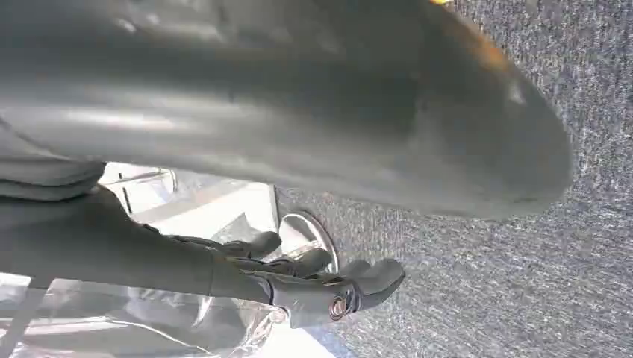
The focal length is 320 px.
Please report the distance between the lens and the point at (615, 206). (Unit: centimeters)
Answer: approximately 44.4 centimeters
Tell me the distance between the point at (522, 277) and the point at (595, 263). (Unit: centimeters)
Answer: approximately 11.2 centimeters
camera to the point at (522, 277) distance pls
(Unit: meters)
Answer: approximately 0.567 meters
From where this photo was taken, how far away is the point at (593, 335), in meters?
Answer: approximately 0.509 meters
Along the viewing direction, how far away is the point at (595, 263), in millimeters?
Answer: approximately 480 millimeters
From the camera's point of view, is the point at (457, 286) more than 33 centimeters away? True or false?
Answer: true
